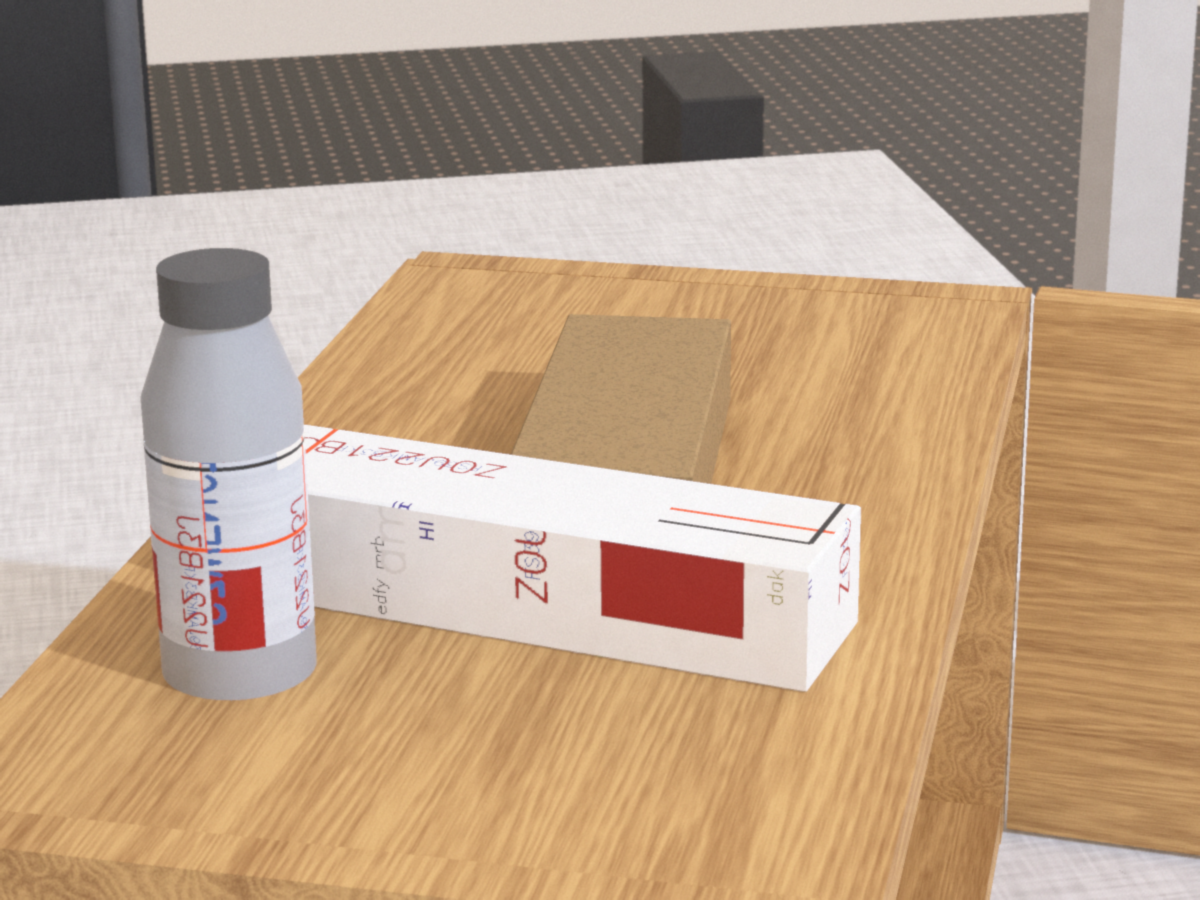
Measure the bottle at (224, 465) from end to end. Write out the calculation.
Actual size: about 12.4 cm
Opposite edges: (211, 248), (240, 699)
Size in the image = sqrt((240 - 211)^2 + (699 - 248)^2) = 452 px
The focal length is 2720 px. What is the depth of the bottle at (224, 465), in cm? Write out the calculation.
Depth = focal length * actual size / size in the image = 2720 * 12.4 / 452 = 74.6 cm
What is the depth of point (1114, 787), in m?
1.127
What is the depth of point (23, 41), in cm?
218.8
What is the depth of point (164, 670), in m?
0.761
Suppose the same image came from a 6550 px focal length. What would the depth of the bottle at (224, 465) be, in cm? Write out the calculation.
Depth = focal length * actual size / size in the image = 6550 * 12.4 / 452 = 179.7 cm
